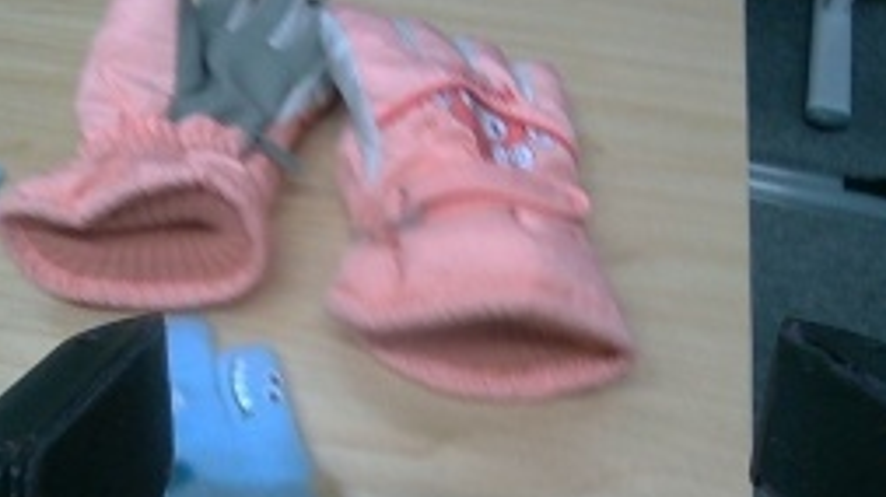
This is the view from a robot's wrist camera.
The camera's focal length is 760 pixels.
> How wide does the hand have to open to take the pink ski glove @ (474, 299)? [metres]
0.088 m
